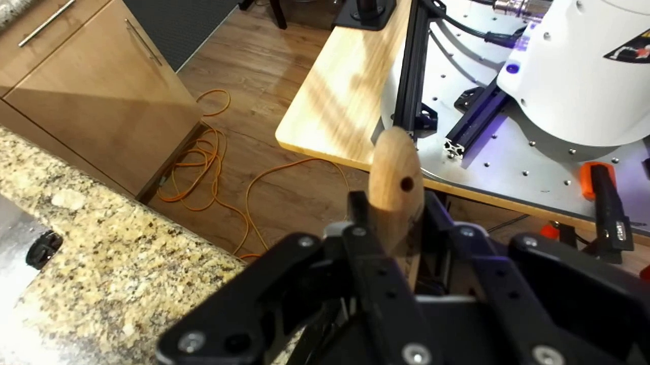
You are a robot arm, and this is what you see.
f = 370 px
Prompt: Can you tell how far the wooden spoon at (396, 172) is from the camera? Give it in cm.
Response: That's 14.9 centimetres.

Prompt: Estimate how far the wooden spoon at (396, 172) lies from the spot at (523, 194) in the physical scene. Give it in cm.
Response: It's about 30.3 centimetres.

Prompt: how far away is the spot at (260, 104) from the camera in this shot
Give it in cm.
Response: I'd estimate 177.3 centimetres.

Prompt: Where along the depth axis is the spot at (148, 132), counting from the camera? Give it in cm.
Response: It's 147.2 centimetres away.

